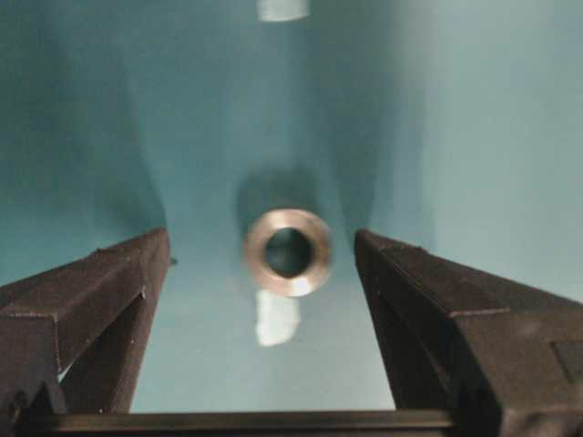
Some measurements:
The direct distance between the washer at 289,252 and the pale tape scrap at 275,317 works out to 0.8 inches.
Looking through the camera, the pale tape scrap at 275,317 is about 7.0 inches away.
The distance separating the teal mat at 474,137 and point 57,199 is roughly 4.9 inches.
The camera is separated from the teal mat at 474,137 by 6.7 inches.
